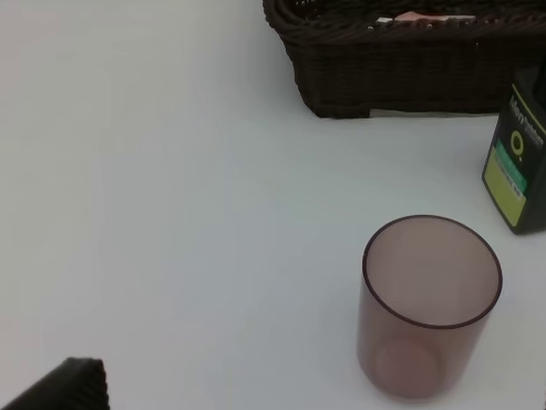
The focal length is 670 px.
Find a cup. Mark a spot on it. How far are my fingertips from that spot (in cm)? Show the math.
Where the fingertips would meet: at (328, 375), depth ≈ 12.4 cm
Cup: at (432, 276), depth ≈ 38.0 cm
Forward = object depth - fingertip depth = 38.0 - 12.4 = 25.6 cm
Right of the fingertips ≈ 6.6 cm
Down from the fingertips ≈ 0.7 cm
Total distance = sqrt(forward^2 + right^2 + down^2) = sqrt(25.6^2 + 6.6^2 + 0.7^2) = 26.4 cm
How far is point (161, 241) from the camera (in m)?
0.452
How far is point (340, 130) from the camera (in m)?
0.529
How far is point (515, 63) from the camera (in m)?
0.491
